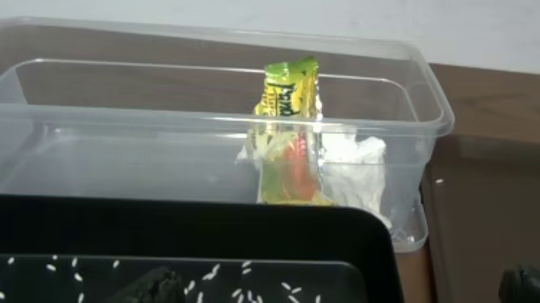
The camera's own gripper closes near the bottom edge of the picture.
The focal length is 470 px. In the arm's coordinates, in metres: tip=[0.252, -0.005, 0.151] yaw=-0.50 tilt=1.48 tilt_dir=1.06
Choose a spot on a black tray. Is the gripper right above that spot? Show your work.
Black tray: pixel (318, 249)
Where the gripper would land: below the picture
Gap right in the picture ≈ 0.006 m
Gap up in the picture ≈ 0.152 m
Picture right, in the arm's axes = (cos(yaw), sin(yaw)) = (cos(-0.50), sin(-0.50)) = (0.878, -0.479)
Picture up, in the arm's axes = (-sin(yaw), cos(yaw)) = (0.479, 0.878)
Move = gap right × picture right + gap up × picture up = 0.006 × (0.878, -0.479) + 0.152 × (0.479, 0.878) = (0.078, 0.131) m
Goal = tip + move = (0.252, -0.005) + (0.078, 0.131) = (0.330, 0.126) m
Distance to move = √(0.078² + 0.131²) = 0.152 m
Lined up (within 0.02 m)? 0.152 ≥ 0.02, so no
